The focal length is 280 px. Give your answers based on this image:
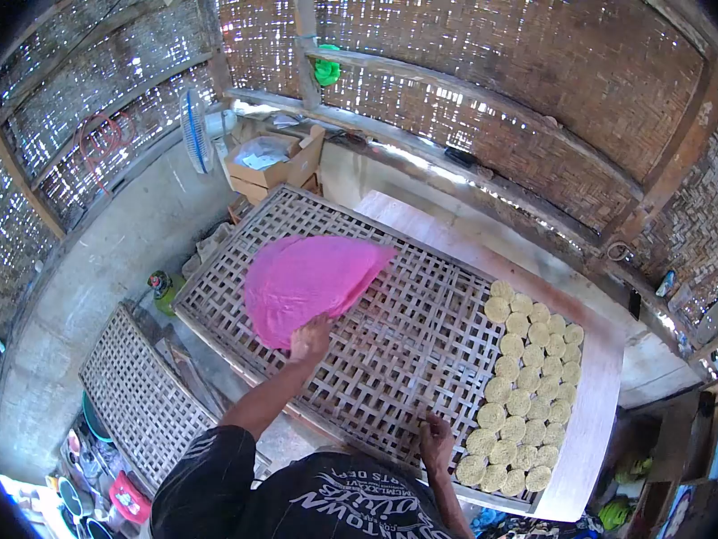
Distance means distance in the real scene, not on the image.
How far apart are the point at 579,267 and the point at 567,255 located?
2.81 inches

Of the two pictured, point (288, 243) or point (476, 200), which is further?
point (476, 200)

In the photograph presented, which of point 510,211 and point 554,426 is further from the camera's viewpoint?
point 510,211

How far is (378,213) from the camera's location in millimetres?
921

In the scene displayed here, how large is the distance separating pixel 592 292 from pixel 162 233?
202.7 centimetres

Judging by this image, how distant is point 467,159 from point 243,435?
99.4cm

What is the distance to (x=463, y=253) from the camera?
0.836m

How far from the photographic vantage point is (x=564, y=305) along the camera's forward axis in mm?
739

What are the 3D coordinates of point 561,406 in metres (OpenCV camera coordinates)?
(0.555, 0.383, 0.533)

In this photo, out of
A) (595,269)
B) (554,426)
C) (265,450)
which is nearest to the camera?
(554,426)

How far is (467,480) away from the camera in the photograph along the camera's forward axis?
464mm

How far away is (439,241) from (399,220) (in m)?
0.152

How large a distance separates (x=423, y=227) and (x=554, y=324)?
0.539m

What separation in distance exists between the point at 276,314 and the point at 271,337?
0.211ft

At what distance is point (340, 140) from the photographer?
3.411ft

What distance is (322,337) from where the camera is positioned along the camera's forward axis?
0.565 meters

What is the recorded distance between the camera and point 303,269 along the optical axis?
76.5 centimetres

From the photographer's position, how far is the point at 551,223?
2.600 feet

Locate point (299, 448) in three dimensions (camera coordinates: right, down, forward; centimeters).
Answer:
(-29.2, 85.4, 109.4)

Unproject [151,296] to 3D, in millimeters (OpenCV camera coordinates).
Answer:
(-1192, 159, 1243)

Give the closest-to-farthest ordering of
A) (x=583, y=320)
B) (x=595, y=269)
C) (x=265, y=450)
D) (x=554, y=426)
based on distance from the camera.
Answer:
(x=554, y=426) < (x=583, y=320) < (x=595, y=269) < (x=265, y=450)

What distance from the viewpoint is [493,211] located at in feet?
2.995

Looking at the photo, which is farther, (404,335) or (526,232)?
(526,232)
